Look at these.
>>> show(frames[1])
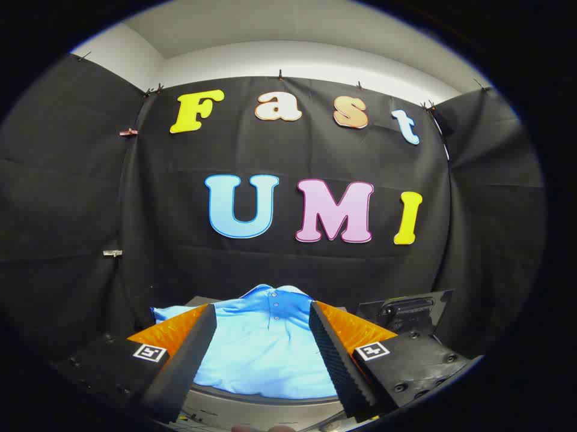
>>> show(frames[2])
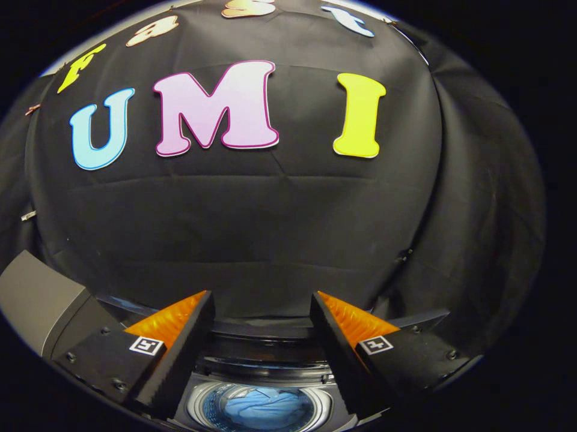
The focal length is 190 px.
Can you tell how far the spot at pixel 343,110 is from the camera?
Roughly 460 mm from the viewpoint.

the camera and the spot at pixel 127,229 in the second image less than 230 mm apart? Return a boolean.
false

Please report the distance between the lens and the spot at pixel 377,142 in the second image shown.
It's about 512 mm away.

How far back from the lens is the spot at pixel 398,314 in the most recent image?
Roughly 634 mm from the viewpoint.

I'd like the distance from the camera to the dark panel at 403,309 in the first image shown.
That's 383 mm.

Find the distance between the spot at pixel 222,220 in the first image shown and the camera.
I'd estimate 771 mm.

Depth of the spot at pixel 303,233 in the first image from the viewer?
I'd say 828 mm.

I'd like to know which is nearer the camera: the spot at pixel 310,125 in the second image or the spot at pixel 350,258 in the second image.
the spot at pixel 310,125 in the second image

